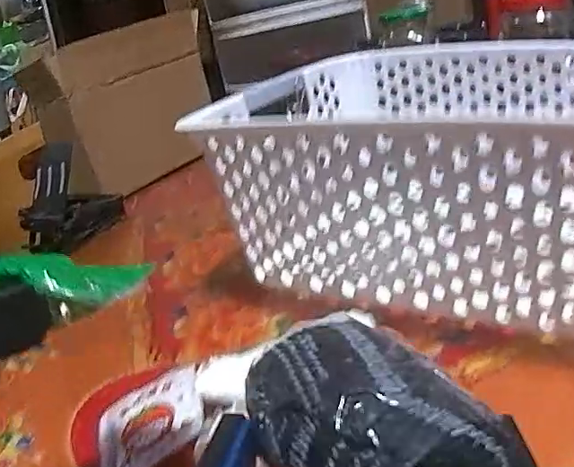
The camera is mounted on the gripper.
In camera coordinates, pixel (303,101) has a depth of 0.425 m.
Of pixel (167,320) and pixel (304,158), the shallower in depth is pixel (304,158).
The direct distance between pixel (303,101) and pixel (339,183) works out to 0.173 m.
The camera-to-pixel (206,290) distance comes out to 0.404 m.
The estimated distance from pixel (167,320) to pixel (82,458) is 0.129 m.
